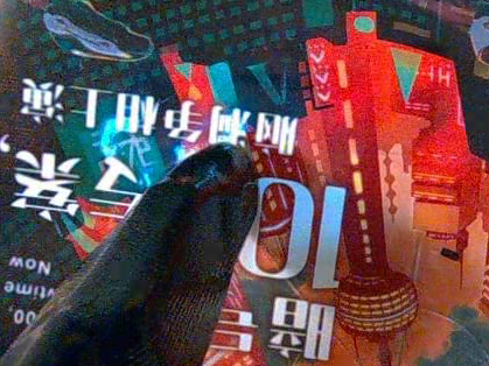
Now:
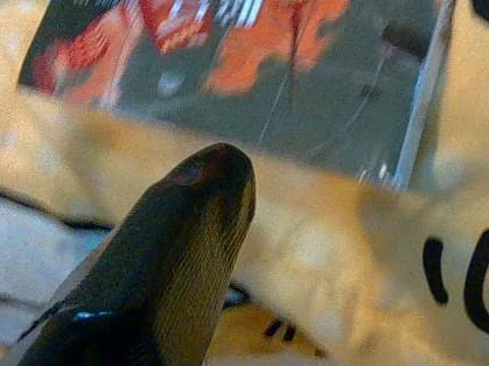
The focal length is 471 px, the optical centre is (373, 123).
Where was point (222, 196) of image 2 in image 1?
on the gripper
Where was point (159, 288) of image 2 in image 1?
on the gripper
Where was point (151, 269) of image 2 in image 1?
on the gripper
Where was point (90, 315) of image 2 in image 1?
on the gripper
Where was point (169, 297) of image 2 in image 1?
on the gripper
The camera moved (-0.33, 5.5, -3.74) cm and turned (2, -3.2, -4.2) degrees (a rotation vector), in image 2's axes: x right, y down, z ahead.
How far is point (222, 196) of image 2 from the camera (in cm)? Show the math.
In image 1: it moves with the camera, so can't triangulate
Depth by eye ~ 8.3 cm
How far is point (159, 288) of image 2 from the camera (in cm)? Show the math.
In image 1: it moves with the camera, so can't triangulate
Depth by eye ~ 6.0 cm
